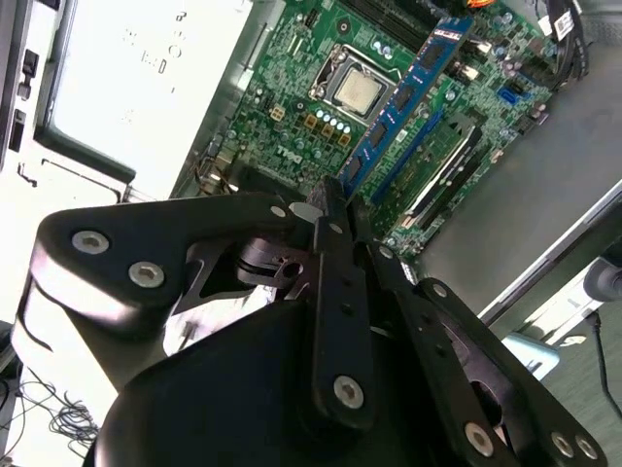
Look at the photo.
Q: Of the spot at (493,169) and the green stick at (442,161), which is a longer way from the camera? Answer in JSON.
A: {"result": "spot at (493,169)"}
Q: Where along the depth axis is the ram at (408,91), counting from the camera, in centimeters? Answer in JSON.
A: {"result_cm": 15.1}
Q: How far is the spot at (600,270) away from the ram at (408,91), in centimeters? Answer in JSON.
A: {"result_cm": 45.2}
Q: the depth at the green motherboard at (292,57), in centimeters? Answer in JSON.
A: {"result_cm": 33.1}
